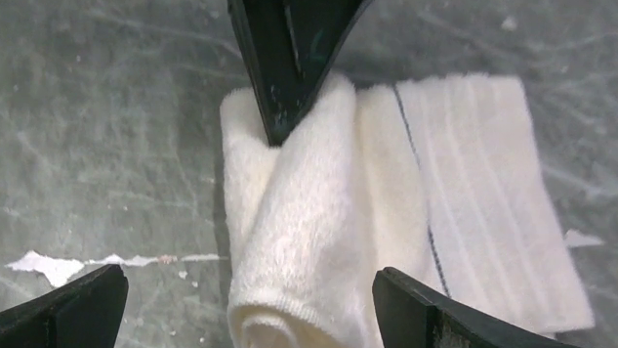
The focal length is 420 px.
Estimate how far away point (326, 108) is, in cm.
22.1
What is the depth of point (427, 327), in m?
0.100
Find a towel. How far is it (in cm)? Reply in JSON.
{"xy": [398, 186], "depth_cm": 22.6}
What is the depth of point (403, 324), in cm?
11.8
